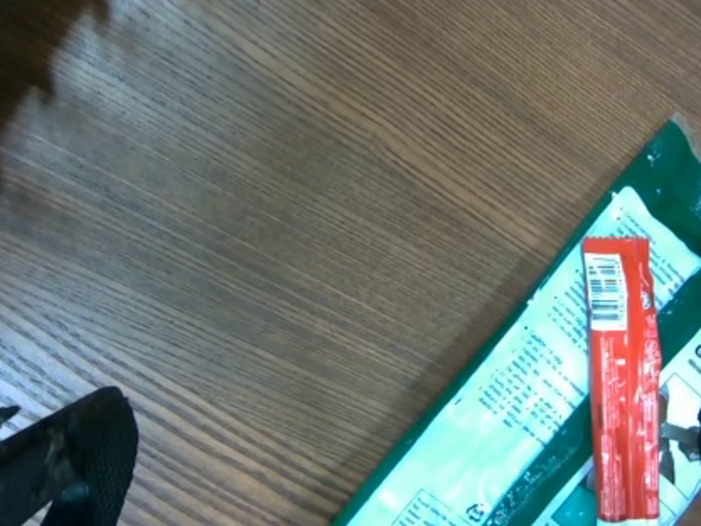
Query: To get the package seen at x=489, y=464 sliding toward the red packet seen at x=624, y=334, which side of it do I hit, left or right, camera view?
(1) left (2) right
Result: (1) left
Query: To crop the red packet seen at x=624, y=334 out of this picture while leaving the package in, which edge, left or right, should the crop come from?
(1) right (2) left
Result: (1) right
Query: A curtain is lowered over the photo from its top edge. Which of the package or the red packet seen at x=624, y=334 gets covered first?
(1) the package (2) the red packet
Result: (2) the red packet
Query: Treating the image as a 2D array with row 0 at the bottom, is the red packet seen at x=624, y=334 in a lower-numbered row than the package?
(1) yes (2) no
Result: (2) no
